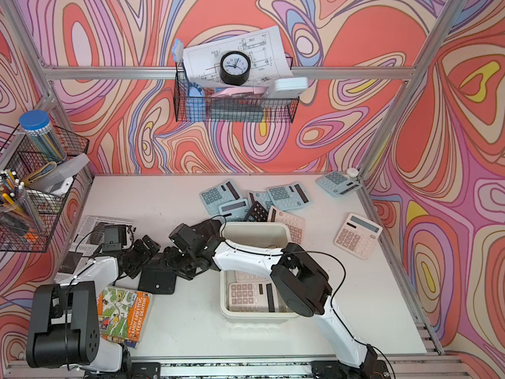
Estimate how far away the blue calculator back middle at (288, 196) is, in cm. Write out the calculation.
True span ~ 14.6 cm
Edges: (271, 200), (306, 192)
Span in pixels = sqrt((306 - 271)**2 + (200 - 192)**2) = 36 px
Focal length ~ 280 px
Depth = focal length * true span / span in pixels = 280 * 14.6 / 36 = 113.6 cm
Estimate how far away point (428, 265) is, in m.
0.89
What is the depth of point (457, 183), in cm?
77.3
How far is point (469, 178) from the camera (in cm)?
73.5
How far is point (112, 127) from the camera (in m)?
1.08
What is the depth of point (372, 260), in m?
0.97
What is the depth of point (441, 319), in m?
0.84
